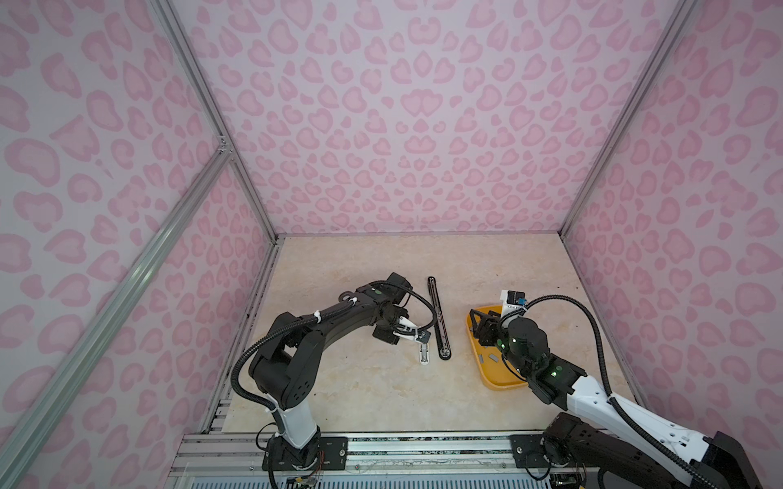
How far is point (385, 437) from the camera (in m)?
0.781
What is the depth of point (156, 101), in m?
0.699
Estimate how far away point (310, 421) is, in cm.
62.6
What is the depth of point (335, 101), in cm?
88.9
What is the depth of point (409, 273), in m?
1.109
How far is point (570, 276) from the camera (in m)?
1.106
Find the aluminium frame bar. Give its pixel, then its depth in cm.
(220, 153), 91.1 cm
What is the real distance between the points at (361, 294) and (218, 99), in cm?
72.0
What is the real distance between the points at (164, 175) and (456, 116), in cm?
79.3
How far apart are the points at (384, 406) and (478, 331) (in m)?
0.337
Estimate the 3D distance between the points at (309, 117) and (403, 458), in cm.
96.8
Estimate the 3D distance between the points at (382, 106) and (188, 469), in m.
1.074
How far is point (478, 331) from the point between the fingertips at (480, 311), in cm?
9.2
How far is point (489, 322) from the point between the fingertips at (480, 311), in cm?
11.0
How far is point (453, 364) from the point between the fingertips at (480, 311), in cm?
20.1
